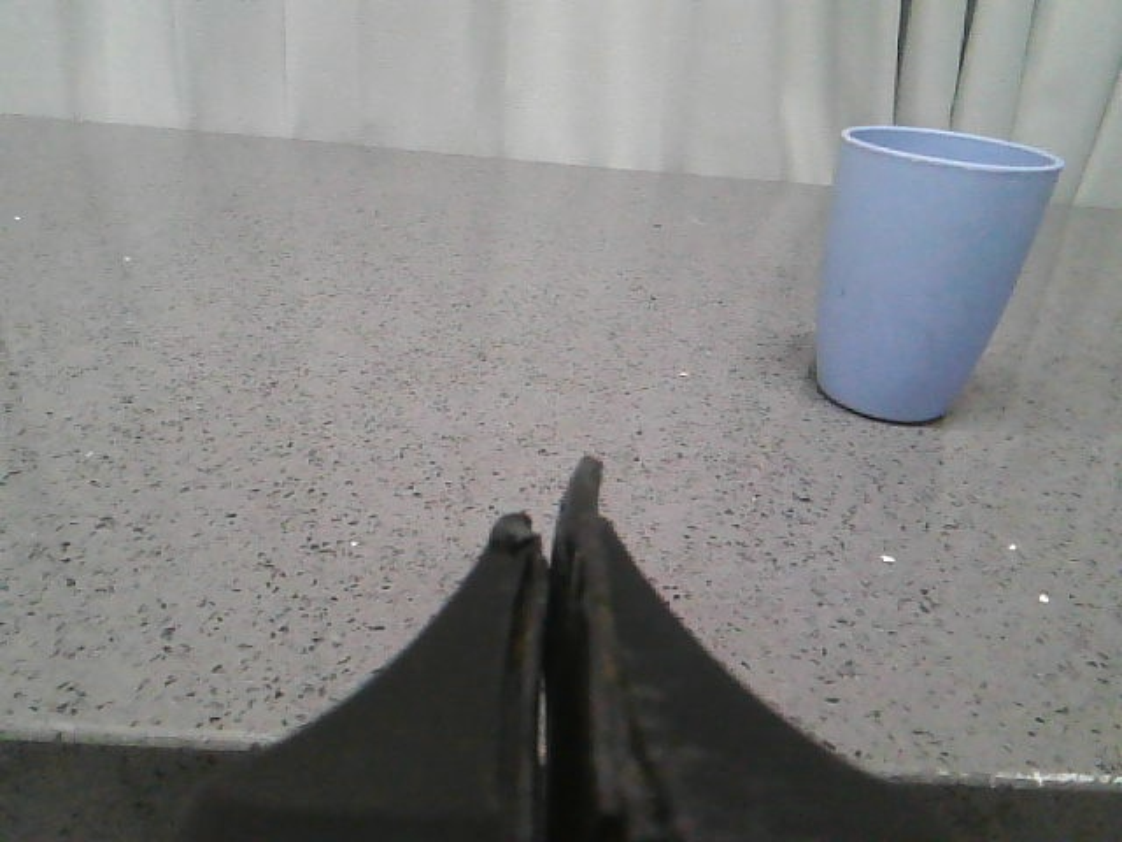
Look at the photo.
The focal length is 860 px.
What does the blue cup measure lengthwise?
A: 6.3 cm
B: 12.2 cm

B

